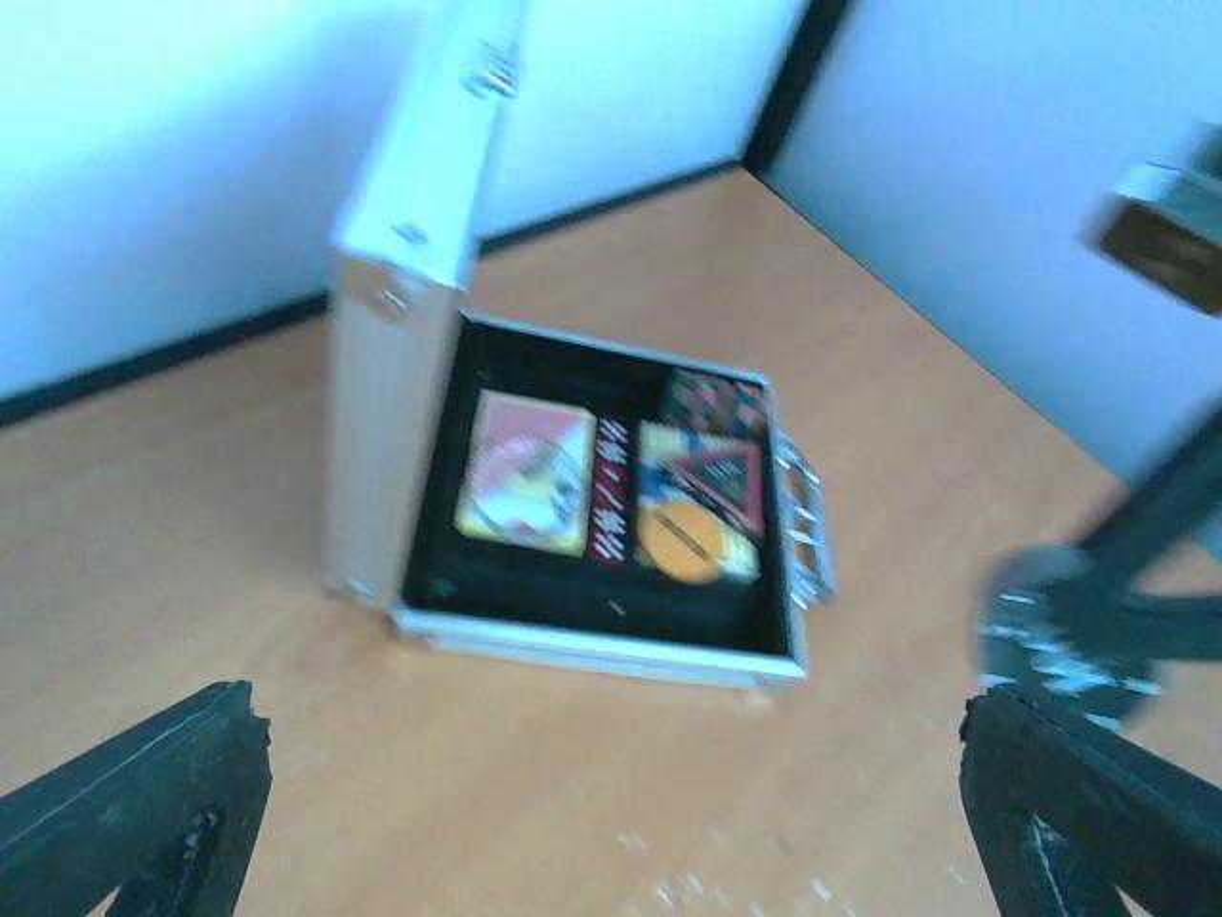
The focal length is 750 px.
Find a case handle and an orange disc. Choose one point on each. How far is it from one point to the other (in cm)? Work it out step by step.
Case handle: at (812, 581), depth: about 44.7 cm
Orange disc: at (680, 533), depth: about 40.7 cm
Difference across the image: about 8.9 cm
Depth difference = 44.7 - 40.7 = 4.0 cm
Total distance = sqrt(difference across the image^2 + depth difference^2) = sqrt(8.9^2 + 4.0^2) = 9.8 cm
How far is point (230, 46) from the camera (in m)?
0.349
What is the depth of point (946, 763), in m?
0.402
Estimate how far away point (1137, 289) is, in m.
0.571
